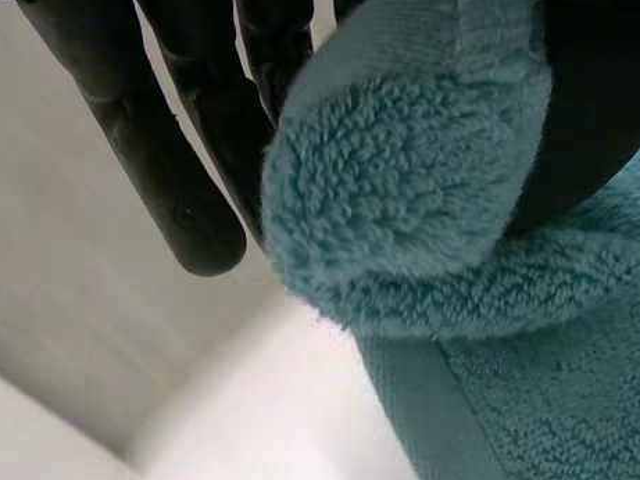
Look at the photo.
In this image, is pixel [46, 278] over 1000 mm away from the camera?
no
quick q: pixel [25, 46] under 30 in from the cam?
yes
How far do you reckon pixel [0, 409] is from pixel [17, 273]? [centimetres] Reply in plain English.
The distance of pixel [0, 409] from pixel [17, 273] is about 13.5 cm.
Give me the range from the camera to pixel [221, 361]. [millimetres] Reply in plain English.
The z-distance from the camera to pixel [221, 361] is 576 mm.
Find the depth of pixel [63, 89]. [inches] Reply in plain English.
Pixel [63, 89] lies at roughly 21.5 in from the camera.
